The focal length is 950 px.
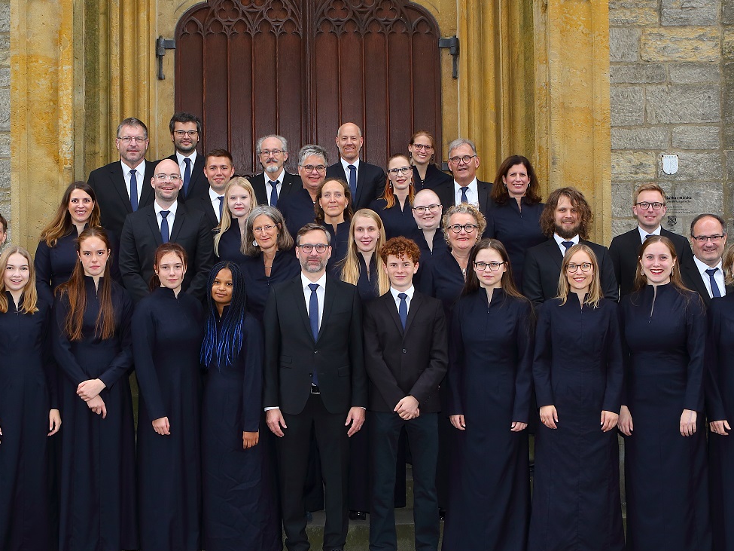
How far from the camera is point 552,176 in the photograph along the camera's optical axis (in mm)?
6761

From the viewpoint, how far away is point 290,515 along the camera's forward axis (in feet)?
16.2

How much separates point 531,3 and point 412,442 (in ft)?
11.9

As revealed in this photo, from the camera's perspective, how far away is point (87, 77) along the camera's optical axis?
6.69 metres

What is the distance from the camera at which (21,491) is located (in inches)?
189

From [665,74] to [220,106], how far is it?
340 centimetres

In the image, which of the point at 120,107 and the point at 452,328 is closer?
the point at 452,328

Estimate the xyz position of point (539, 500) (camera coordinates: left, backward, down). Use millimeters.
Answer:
(-877, -4948, 1144)

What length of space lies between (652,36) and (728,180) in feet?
4.00

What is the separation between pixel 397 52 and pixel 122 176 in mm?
2729

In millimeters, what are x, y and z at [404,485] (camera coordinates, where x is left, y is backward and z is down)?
(-217, -5623, 1222)

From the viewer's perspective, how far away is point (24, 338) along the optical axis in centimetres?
479

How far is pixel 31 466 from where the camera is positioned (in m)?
4.82

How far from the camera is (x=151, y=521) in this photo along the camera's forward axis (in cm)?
487

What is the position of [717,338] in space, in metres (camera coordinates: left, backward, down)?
(-1.80, -4.99, 0.32)

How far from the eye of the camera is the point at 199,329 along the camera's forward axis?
494 centimetres

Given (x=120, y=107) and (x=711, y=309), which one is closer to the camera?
(x=711, y=309)

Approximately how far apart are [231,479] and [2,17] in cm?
393

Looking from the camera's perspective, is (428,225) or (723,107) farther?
(723,107)

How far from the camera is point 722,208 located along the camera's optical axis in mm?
7272

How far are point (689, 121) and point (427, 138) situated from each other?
2.45 m
